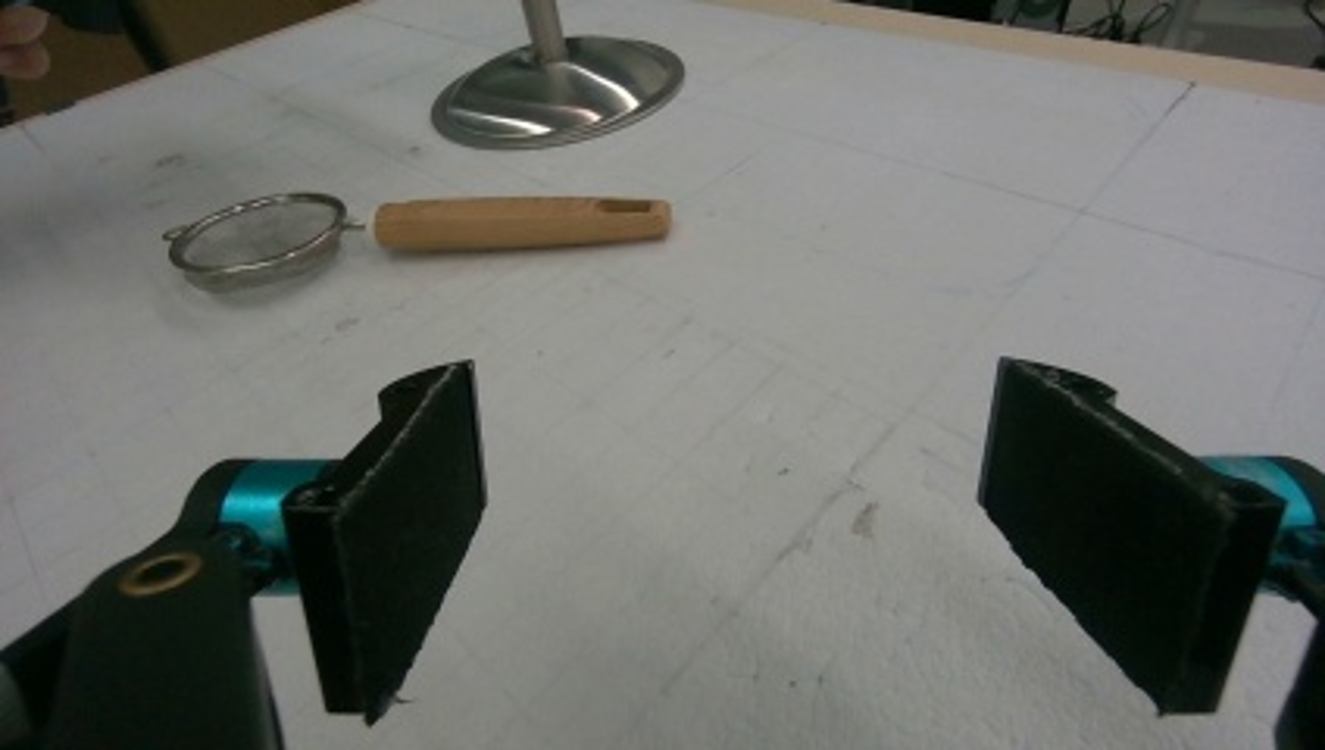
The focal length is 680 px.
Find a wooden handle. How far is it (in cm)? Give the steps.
Position in the image: (470, 223)
Endpoints: (373, 223), (667, 223)
Size in the image = 667 - 373 = 294 px
Real size: about 11.9 cm
Distance from the camera = focal length * real size / size in the image = 680 * 11.9 / 294 = 27.5 cm
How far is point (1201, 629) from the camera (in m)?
0.067
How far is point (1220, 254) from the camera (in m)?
0.224
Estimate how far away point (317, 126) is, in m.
0.404
